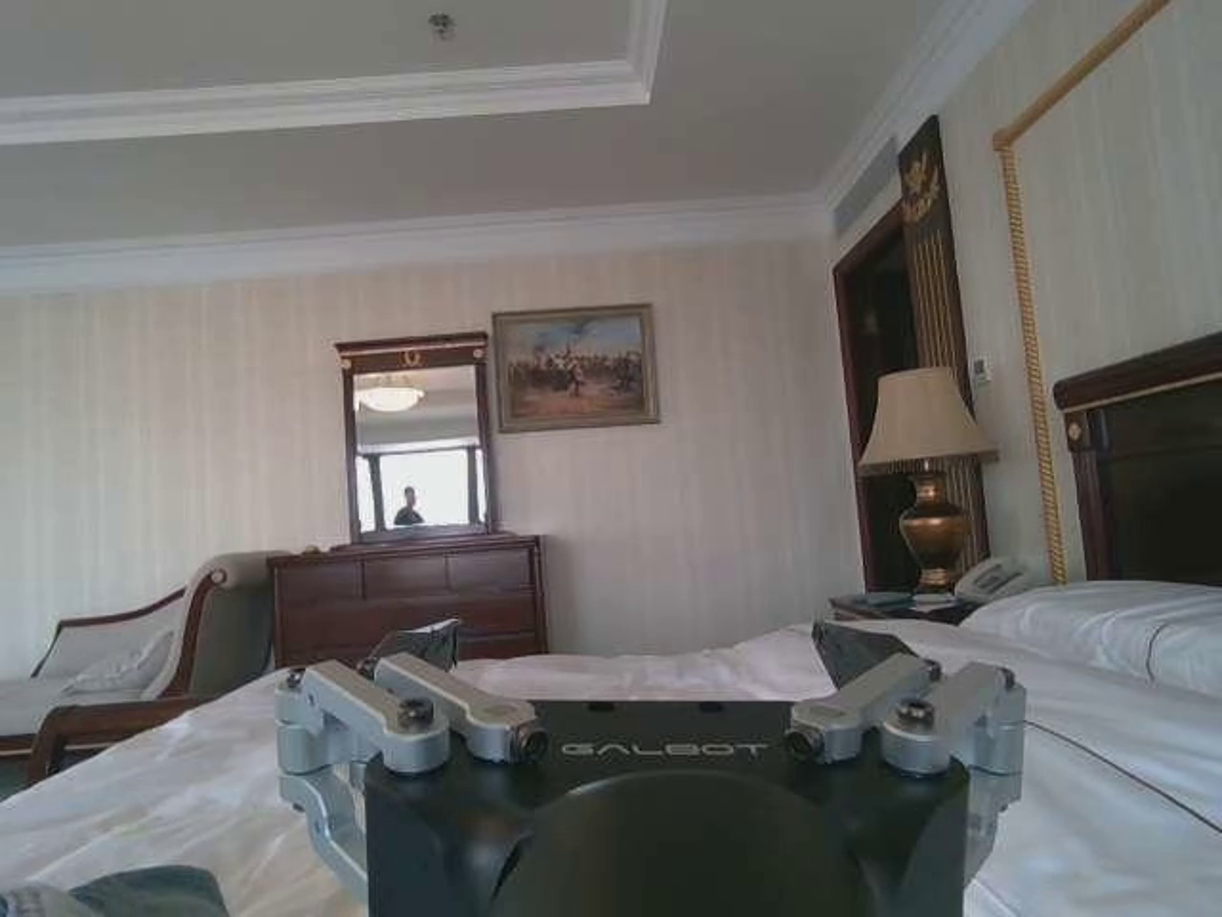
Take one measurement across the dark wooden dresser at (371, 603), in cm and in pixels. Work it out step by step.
Actual size ≈ 110.2 cm
Edge pixels: (276, 609), (543, 593)
Apparent size = √((543 − 276)² + (609 − 593)²) = 267 px
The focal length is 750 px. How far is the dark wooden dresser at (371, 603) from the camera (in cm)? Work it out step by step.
Depth = focal length × actual size ÷ apparent size = 750 × 110.2 ÷ 267 = 309.6 cm
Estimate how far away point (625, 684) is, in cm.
140.0
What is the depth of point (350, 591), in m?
3.09
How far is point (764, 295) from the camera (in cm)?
372.3
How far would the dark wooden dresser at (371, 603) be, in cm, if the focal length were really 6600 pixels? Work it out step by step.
Depth = focal length × actual size ÷ apparent size = 6600 × 110.2 ÷ 267 = 2724.0 cm
